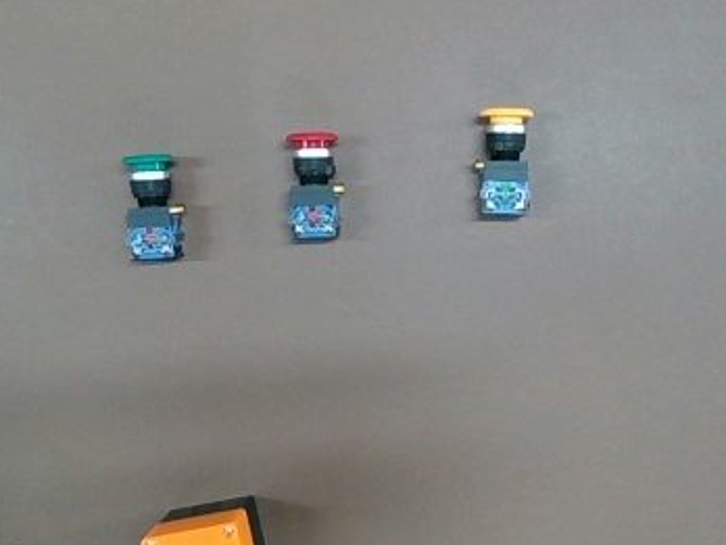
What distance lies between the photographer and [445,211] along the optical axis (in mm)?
614

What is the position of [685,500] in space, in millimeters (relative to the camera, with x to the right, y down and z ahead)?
(253, 178, 611)

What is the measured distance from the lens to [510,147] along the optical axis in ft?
1.917

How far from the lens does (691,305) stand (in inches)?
23.69

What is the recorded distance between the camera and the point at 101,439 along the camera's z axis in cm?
64.8

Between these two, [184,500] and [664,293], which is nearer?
[664,293]

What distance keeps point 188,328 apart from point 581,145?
33.2cm

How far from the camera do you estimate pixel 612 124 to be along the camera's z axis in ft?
1.964

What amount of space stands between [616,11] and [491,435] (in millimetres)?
333

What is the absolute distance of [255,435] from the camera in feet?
2.092

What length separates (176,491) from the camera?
2.118ft

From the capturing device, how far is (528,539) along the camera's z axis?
62.4 cm

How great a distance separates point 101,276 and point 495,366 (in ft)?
1.030

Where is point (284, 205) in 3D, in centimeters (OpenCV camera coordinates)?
(-5.9, -5.0, 62.4)

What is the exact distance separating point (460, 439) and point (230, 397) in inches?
7.19

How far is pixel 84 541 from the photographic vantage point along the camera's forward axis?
65.4 centimetres

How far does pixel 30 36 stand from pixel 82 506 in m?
0.368

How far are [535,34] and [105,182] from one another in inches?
13.56

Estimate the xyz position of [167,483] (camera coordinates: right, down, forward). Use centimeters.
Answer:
(-15.5, 16.8, 64.6)

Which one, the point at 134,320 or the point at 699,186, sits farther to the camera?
the point at 134,320
